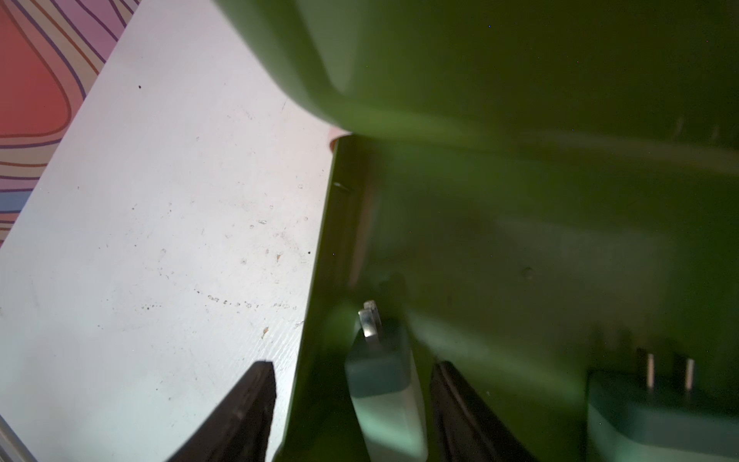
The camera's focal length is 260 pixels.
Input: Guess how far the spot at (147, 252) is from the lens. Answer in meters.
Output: 0.257 m.
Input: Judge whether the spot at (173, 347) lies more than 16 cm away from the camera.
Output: Yes.
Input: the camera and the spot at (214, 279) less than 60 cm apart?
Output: Yes.
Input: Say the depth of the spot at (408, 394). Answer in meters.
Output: 0.105 m.
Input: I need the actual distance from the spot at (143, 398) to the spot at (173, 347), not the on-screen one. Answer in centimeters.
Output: 5.2 cm.
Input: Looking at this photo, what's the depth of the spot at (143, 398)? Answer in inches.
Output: 9.5 in.
